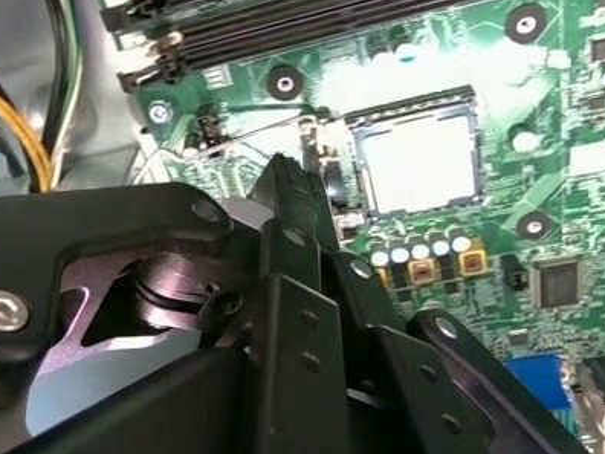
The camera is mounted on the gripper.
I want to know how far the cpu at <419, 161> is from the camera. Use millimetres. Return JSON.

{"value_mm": 210}

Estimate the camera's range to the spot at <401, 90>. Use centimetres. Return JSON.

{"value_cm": 20.2}

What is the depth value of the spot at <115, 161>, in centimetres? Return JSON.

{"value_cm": 21.9}

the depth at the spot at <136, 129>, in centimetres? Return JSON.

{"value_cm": 21.9}

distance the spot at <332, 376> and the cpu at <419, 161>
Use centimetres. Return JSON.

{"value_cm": 13.8}

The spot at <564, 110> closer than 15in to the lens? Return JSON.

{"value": true}

